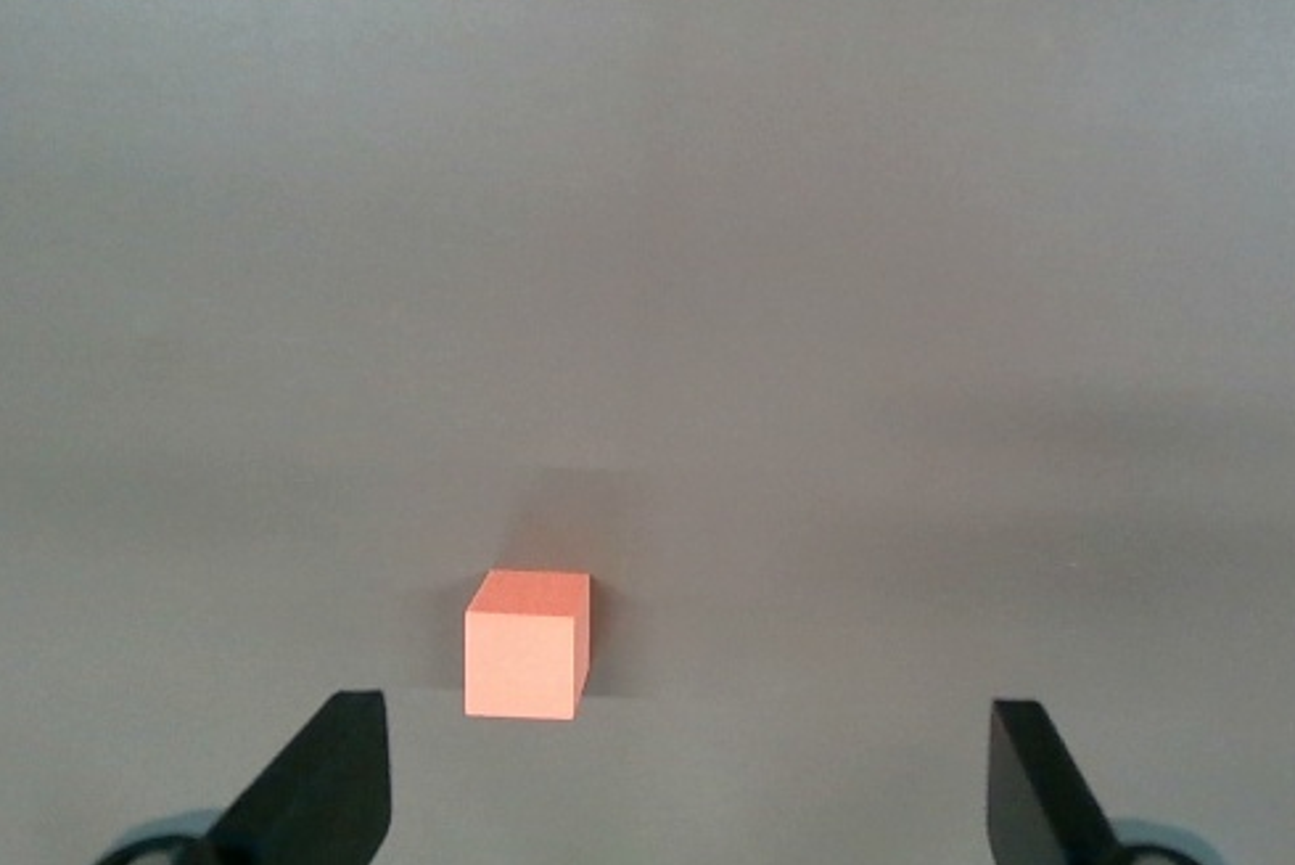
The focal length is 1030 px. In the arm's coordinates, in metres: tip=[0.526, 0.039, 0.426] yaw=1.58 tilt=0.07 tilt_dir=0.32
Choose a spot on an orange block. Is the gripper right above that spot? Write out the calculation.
Orange block: at (527, 617)
Spot straight below the gripper: (722, 313)
Offset right in the picture: about -0.109 m
Offset up in the picture: about -0.159 m
Picture right, in the arm's axes = (cos(yaw), sin(yaw)) = (cos(1.58), sin(1.58)) = (-0.009, 1.000)
Picture up, in the arm's axes = (-sin(yaw), cos(yaw)) = (-1.000, -0.009)
Move = offset right * picture right + offset up * picture up = -0.109 * (-0.009, 1.000) + (-0.159) * (-1.000, -0.009) = (0.160, -0.108) m
New position = tip + move = (0.526, 0.039) + (0.160, -0.108) = (0.686, -0.069) m
Distance to move = sqrt(0.160^2 + (-0.108)^2) = 0.193 m
Lined up (within 0.02 m)? 0.193 >= 0.02, so no
